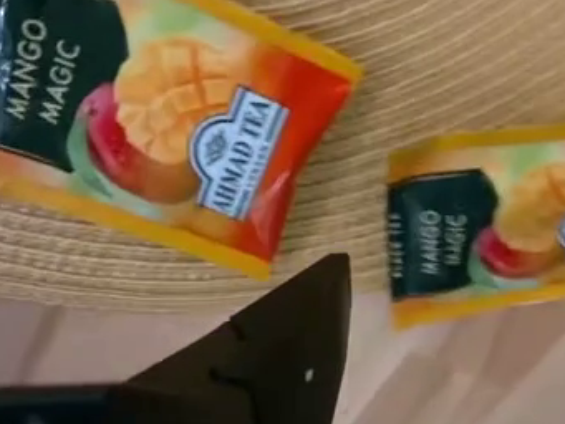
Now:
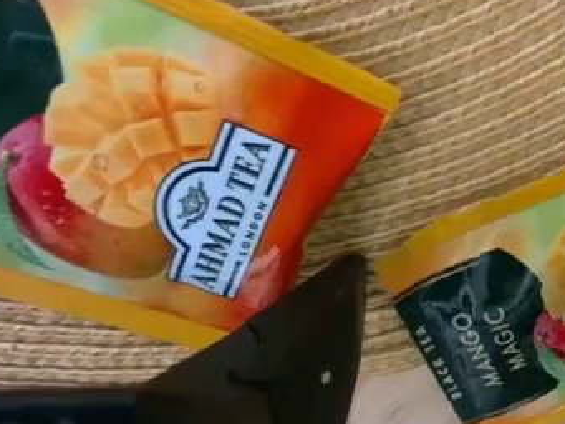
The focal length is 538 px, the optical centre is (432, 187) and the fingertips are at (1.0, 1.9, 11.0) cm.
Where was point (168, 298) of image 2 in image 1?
[195, 220]
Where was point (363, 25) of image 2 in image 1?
[337, 20]
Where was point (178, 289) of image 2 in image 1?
[202, 212]
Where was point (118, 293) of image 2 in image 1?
[159, 216]
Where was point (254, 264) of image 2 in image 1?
[258, 193]
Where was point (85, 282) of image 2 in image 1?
[136, 207]
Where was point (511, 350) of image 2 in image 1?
[455, 249]
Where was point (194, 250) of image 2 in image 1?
[215, 182]
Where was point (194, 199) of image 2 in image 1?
[216, 143]
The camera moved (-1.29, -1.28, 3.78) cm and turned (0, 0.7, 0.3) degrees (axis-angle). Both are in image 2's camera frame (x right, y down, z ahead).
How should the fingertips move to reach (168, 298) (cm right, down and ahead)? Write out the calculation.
In image 1: (195, 220)
Lens distortion: small
Without the rotation = (195, 220) rotated by (0, -0.7, -0.3) degrees = (187, 221)
Parallax in y = 221 - 298 = -77 px
Pixels from centre = 221 - 187 = 34 px
Depth = (focal length * move down - pixels from centre * move ahead) / parallax = (538 * (-1.28) - 34 * 3.78) / (-77) = (-688.64 - 128.52) / (-77) = -817.16 / (-77) = 10.6 cm
Right of the camera = (x - centre x) * depth / focal length = (168 - 432) * 10.6 / 538 = -5.2 cm
Down from the camera = (y - centre y) * depth / focal length = (298 - 187) * 10.6 / 538 = 2.2 cm
From the fingertips = (right, down, depth) - fingertips = (-5.2, 2.2, 10.6) - (1.0, 1.9, 11.0) = (-6.2, 0.3, -0.4) cm
Would the fingertips close on that exact spot? no
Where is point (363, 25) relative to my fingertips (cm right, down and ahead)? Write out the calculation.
In image 1: (337, 20)
Lens distortion: small
Without the rotation = (337, 20) rotated by (0, -0.7, -0.3) degrees = (329, 20)
Parallax in x = 329 - 363 = -34 px
Pixels from centre = 329 - 432 = -103 px
Depth = (focal length * move right - pixels from centre * move ahead) / parallax = (538 * (-1.29) - (-103) * 3.78) / (-34) = (-694.02 - (-389.34)) / (-34) = -304.68 / (-34) = 9.0 cm
Right of the camera = (x - centre x) * depth / focal length = (363 - 432) * 9.0 / 538 = -1.2 cm
Down from the camera = (y - centre y) * depth / focal length = (25 - 187) * 9.0 / 538 = -2.7 cm
From the fingertips = (right, down, depth) - fingertips = (-1.2, -2.7, 9.0) - (1.0, 1.9, 11.0) = (-2.2, -4.6, -2.0) cm
Would the fingertips close on that exact spot? no
